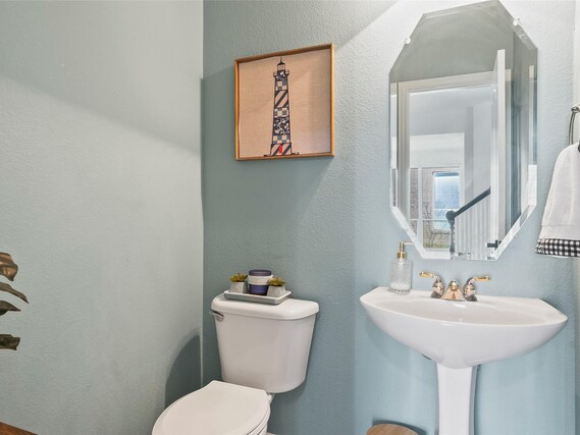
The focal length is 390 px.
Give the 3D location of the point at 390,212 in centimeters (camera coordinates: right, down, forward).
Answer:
(40, -2, 159)

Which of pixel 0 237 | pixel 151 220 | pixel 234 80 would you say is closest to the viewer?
pixel 0 237

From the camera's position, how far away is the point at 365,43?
162 cm

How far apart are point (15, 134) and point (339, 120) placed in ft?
3.77

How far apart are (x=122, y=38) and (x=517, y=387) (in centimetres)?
190

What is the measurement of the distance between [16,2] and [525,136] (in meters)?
1.67

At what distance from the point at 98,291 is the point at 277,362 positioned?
72cm

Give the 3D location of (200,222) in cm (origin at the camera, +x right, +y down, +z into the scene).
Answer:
(-43, 2, 187)

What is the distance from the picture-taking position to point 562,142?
140 centimetres

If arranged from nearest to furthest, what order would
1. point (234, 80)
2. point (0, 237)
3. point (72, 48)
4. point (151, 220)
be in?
point (0, 237) → point (72, 48) → point (151, 220) → point (234, 80)

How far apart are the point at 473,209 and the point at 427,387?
0.71m

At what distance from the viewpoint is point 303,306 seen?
1578 mm

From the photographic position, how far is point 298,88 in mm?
1722

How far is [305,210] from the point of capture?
172 cm

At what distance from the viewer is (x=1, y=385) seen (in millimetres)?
1024

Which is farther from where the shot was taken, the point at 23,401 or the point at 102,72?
the point at 102,72

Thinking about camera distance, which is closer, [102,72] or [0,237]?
[0,237]

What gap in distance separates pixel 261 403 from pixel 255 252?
665mm

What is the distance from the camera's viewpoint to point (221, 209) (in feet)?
6.08

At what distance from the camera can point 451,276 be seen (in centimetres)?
151

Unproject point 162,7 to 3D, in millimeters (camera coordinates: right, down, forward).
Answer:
(-524, -863, 1597)

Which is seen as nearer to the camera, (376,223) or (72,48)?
(72,48)

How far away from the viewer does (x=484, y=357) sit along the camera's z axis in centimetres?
118
